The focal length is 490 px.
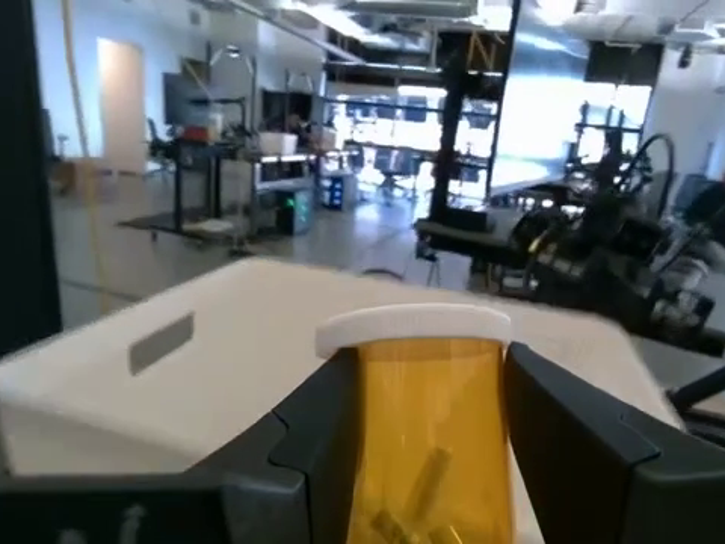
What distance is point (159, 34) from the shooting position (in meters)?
4.860

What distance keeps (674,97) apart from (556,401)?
5734mm

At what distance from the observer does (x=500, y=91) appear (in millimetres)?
1037

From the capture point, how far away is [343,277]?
0.476 m

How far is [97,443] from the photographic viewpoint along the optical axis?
233 millimetres

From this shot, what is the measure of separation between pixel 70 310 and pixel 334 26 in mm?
4020

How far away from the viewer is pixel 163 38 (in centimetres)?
489.1

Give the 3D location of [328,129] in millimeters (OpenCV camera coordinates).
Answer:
(-344, -1464, 5048)

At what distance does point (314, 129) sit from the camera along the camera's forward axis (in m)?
4.983

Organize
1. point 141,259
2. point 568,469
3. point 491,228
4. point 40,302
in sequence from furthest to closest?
point 141,259 > point 40,302 > point 491,228 > point 568,469

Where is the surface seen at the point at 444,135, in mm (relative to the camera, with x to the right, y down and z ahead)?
(211, -348, 1242)

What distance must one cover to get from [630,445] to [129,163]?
534.6cm

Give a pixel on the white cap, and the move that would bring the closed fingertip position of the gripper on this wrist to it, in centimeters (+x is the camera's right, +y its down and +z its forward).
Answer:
[413,327], offset (-0.5, -1.0, -1.6)

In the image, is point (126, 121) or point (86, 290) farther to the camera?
point (126, 121)

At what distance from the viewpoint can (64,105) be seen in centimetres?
395.2

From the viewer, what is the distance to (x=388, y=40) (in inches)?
203.94

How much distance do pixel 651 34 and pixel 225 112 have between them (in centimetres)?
394.8

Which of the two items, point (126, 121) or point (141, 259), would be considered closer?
point (141, 259)
